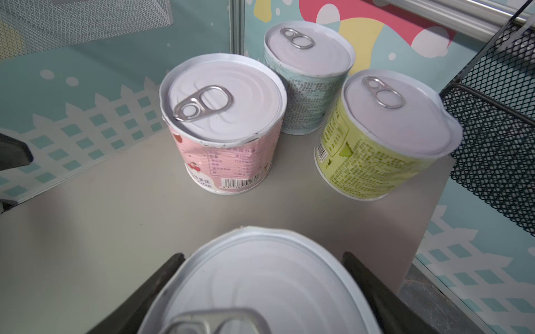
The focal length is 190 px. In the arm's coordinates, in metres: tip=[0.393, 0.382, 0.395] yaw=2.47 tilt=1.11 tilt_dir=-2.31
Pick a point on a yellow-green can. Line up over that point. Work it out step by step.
Yellow-green can: at (384, 138)
Where the gripper would land: (255, 274)
Offset right in the picture ~ 0.068 m
Offset up in the picture ~ 0.057 m
Picture right, in the arm's axes = (cos(yaw), sin(yaw)) = (cos(2.47), sin(2.47)) = (-0.783, 0.622)
Picture up, in the arm's axes = (-sin(yaw), cos(yaw)) = (-0.622, -0.783)
Move = offset right * picture right + offset up * picture up = 0.068 * (-0.783, 0.622) + 0.057 * (-0.622, -0.783) = (-0.089, -0.002) m
New position = tip + move = (0.393, 0.382) + (-0.089, -0.002) = (0.304, 0.380) m
Distance to move = sqrt((-0.089)**2 + (-0.002)**2) = 0.089 m
Lined up already (within 0.02 m)? 0.089 >= 0.02, so no
